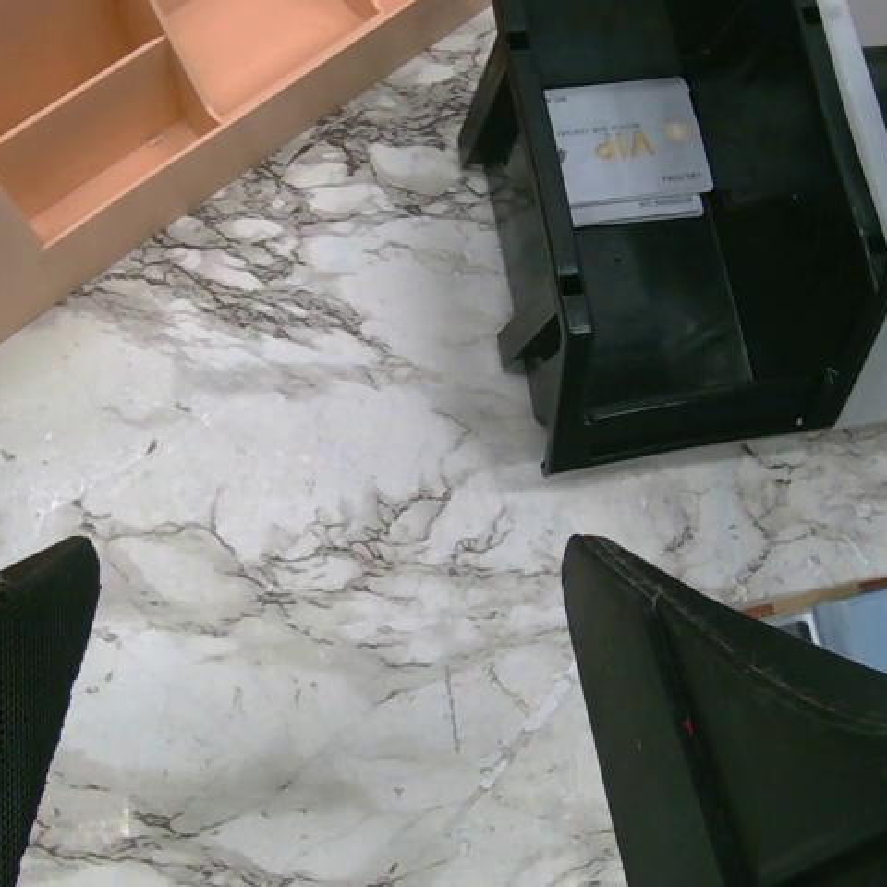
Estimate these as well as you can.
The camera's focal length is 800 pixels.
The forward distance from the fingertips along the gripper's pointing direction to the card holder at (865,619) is 7.2 cm.
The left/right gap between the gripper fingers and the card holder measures 21.0 cm to the right.
